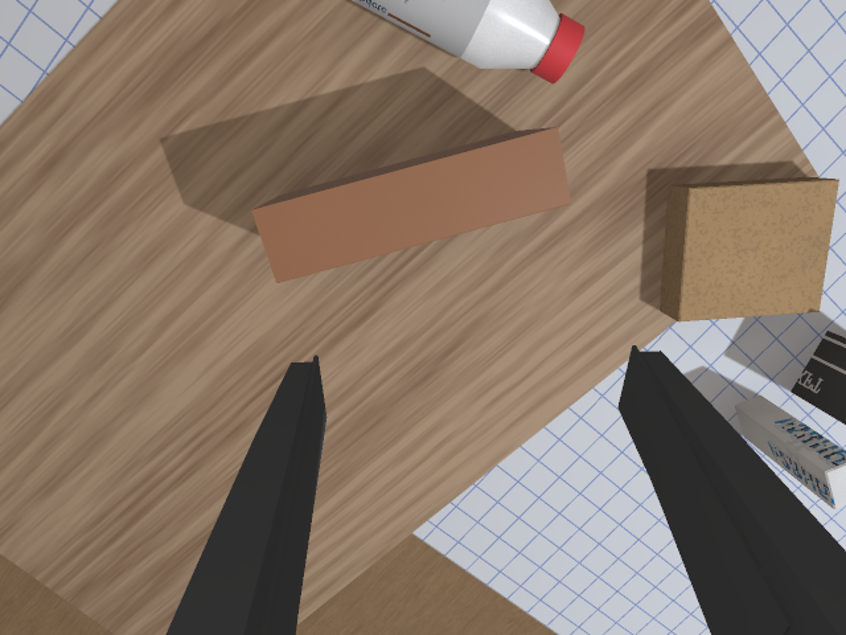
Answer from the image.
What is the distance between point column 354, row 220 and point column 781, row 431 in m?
0.29
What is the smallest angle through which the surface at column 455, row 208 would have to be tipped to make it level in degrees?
0
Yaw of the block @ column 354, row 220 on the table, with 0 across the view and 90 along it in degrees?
15
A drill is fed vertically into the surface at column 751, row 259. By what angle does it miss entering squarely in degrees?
0
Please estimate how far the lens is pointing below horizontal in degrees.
73
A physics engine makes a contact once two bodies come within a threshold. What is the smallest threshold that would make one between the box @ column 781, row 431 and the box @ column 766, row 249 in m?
0.06
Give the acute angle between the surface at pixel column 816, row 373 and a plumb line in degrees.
0
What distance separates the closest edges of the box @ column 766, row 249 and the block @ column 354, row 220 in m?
0.08
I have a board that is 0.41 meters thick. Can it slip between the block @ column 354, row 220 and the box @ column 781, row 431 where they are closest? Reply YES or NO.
NO.
